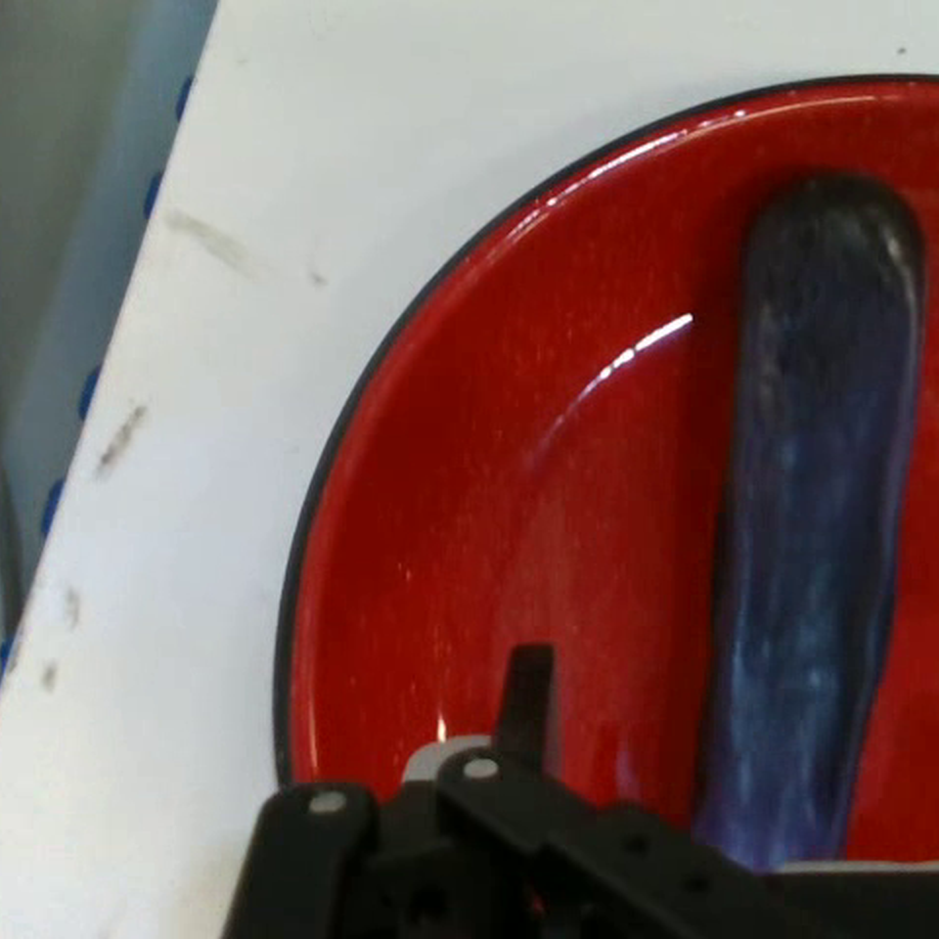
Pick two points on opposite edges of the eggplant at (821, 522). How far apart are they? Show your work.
True span ≈ 3.4 cm
Endpoints: (719, 513), (899, 529)
Apparent span = √((899 − 719)² + (529 − 513)²) = 181 px
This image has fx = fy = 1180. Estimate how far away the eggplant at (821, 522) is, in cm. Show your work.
Depth = focal length × true span ÷ apparent span = 1180 × 3.4 ÷ 181 = 22.2 cm
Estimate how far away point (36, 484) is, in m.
0.55
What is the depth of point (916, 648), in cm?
25.0
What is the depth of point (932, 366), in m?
0.27
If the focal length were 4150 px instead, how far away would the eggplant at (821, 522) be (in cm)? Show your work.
Depth = focal length × true span ÷ apparent span = 4150 × 3.4 ÷ 181 = 78.0 cm
